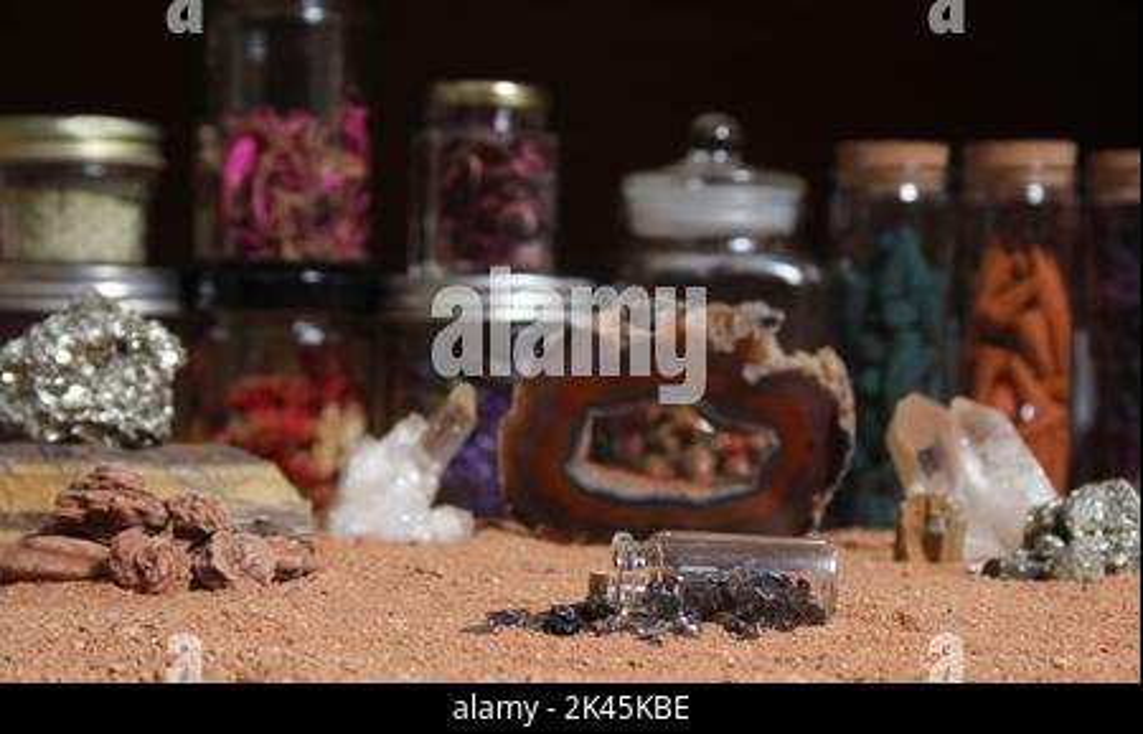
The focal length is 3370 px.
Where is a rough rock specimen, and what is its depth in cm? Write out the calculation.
Pixel: (679, 473)
Opposite edges: (501, 463), (852, 412)
Apparent size = √((852 - 501)² + (463 - 412)²) = 355 px
Physical size ≈ 10.5 cm
Distance from the camera = focal length × physical size / apparent size = 3370 × 10.5 / 355 = 99.7 cm
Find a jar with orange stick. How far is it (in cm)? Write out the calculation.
Pixel: (1022, 290)
Opposite edges: (1014, 140), (1060, 491)
Apparent size = √((1060 - 1014)² + (491 - 140)²) = 354 px
Physical size ≈ 10.9 cm
Distance from the camera = focal length × physical size / apparent size = 3370 × 10.9 / 354 = 103.8 cm
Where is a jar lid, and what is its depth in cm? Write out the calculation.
Pixel: (494, 303)
Opposite edges: (382, 298), (590, 285)
Apparent size = √((590 - 382)² + (298 - 285)²) = 208 px
Physical size ≈ 6.4 cm
Distance from the camera = focal length × physical size / apparent size = 3370 × 6.4 / 208 = 103.7 cm
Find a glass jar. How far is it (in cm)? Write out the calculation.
Pixel: (887, 303)
Opposite edges: (877, 527), (897, 140)
Apparent size = √((897 - 877)² + (527 - 140)²) = 388 px
Physical size ≈ 12.1 cm
Distance from the camera = focal length × physical size / apparent size = 3370 × 12.1 / 388 = 105.1 cm
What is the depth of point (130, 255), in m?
1.044
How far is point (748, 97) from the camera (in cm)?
117.9
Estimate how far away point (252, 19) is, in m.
1.067
